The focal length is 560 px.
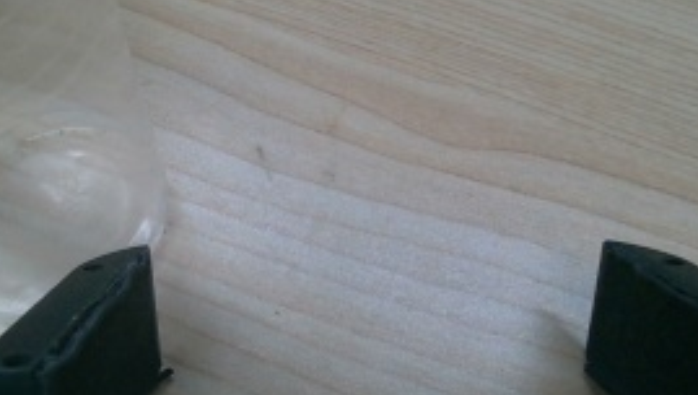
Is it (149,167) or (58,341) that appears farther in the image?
(149,167)

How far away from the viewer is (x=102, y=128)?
12.9 centimetres

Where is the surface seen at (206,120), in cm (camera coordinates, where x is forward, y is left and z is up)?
(13.1, 3.3, 1.8)

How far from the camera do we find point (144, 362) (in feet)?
0.276

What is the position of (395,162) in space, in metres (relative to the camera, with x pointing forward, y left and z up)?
(0.127, -0.010, 0.008)

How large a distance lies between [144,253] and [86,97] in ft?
0.212

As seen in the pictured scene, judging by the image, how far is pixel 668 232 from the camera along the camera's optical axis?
0.120m

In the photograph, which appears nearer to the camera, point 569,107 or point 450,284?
point 450,284

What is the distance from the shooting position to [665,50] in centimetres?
14.9

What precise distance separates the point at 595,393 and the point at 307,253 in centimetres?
6.0

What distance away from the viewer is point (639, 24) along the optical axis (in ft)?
0.506

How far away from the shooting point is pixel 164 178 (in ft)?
0.402

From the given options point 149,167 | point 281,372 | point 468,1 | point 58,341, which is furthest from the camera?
point 468,1

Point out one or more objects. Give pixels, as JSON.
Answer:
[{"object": "clear plastic cup", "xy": [19, 198]}]

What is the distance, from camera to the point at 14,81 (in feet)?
0.445

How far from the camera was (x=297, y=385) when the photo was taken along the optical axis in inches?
3.93

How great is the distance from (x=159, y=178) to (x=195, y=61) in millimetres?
36

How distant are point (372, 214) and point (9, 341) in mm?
74
